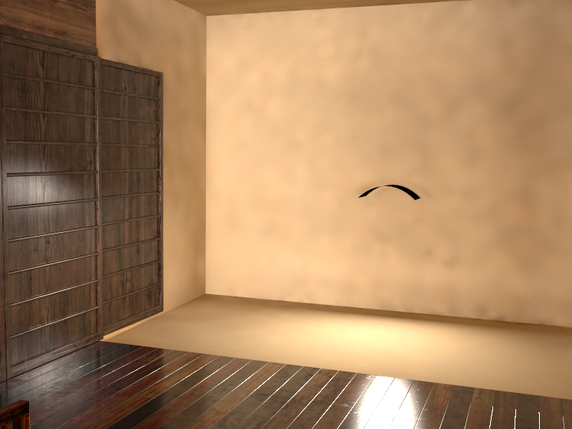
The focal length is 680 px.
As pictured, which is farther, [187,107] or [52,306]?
[187,107]

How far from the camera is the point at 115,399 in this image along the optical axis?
12.2 feet

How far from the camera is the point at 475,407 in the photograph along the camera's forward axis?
12.0 feet

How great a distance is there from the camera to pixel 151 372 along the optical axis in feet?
13.7

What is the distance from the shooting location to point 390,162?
19.3 feet

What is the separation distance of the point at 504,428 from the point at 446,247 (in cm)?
254

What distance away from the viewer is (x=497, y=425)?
3419mm

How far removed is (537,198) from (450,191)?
0.69 m

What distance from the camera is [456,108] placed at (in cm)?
566

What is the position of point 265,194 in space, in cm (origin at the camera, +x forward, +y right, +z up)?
(631, -19, 19)

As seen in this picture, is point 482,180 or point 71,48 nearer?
point 71,48

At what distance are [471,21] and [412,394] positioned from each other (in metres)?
3.23

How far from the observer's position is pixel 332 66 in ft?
19.7

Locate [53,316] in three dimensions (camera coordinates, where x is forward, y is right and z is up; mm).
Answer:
(4399, -1502, -662)

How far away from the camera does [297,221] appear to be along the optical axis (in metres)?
6.22

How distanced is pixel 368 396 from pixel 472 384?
0.78 m

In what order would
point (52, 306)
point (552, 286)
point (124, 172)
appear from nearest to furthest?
point (52, 306) < point (124, 172) < point (552, 286)

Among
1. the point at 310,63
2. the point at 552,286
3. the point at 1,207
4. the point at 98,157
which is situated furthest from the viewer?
the point at 310,63

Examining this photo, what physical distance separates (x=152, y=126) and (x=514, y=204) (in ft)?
9.92

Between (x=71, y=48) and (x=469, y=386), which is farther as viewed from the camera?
(x=71, y=48)

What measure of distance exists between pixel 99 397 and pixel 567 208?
384 centimetres

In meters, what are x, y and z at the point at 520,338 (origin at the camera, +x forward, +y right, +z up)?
(5.17, 1.79, -0.94)

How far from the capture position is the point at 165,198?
580 cm
